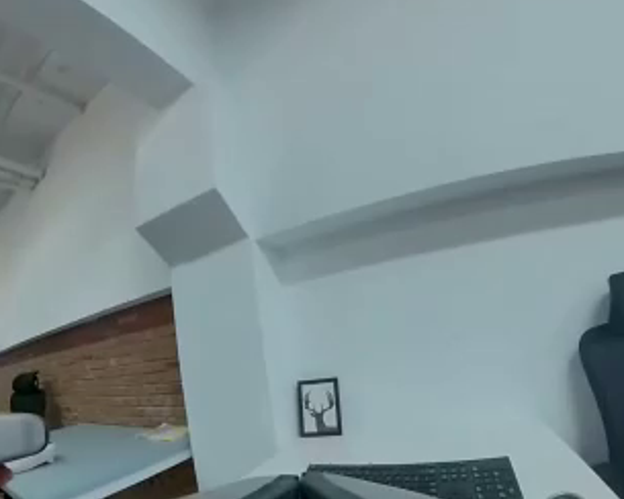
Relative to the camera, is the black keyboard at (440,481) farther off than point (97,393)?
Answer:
no
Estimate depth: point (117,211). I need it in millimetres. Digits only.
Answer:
1552
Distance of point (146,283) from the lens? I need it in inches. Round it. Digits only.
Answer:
53
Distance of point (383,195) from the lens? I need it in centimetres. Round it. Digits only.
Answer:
94
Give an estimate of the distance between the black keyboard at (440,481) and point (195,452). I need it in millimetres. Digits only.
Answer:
935
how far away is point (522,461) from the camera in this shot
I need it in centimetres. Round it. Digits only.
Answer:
50
